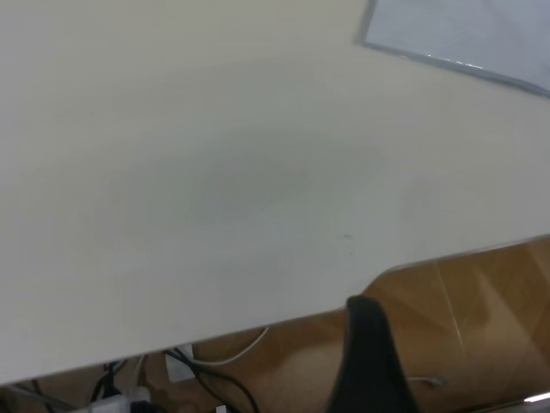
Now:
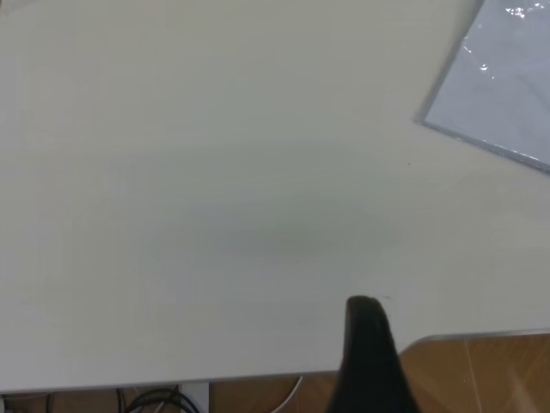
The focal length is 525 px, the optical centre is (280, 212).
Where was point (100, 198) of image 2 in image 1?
[28, 175]
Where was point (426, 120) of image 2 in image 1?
[367, 40]
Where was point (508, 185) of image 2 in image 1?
[456, 100]
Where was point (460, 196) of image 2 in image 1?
[409, 119]
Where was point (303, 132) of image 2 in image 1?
[239, 71]
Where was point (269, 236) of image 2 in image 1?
[218, 190]
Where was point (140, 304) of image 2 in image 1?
[93, 282]
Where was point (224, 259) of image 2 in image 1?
[175, 222]
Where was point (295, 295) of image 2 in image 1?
[254, 248]
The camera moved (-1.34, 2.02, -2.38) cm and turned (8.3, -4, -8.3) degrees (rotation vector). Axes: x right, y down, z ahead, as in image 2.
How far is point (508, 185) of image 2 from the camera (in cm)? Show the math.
Same point in image 1: (456, 100)
Lens distortion: small
With the camera's turn undone = (456, 100) rotated by (-8.3, 4, 8.3) degrees = (504, 205)
Shift in y = 205 - 185 = 20 px
Pixels from centre = 205 - 212 = -7 px
Depth = (focal length × move down - pixels from centre × move ahead) / shift = (525 × 2.02 - (-7) × (-2.38)) / 20 = (1060.5 - 16.66) / 20 = 1043.84 / 20 = 52.2 cm
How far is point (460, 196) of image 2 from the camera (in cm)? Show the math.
Same point in image 1: (409, 119)
Lens distortion: small
With the camera's turn undone = (409, 119) rotated by (-8.3, 4, 8.3) degrees = (453, 217)
Shift in y = 217 - 196 = 21 px
Pixels from centre = 217 - 212 = 5 px
Depth = (focal length × move down - pixels from centre × move ahead) / shift = (525 × 2.02 - 5 × (-2.38)) / 21 = (1060.5 - (-11.9)) / 21 = 1072.4 / 21 = 51.1 cm
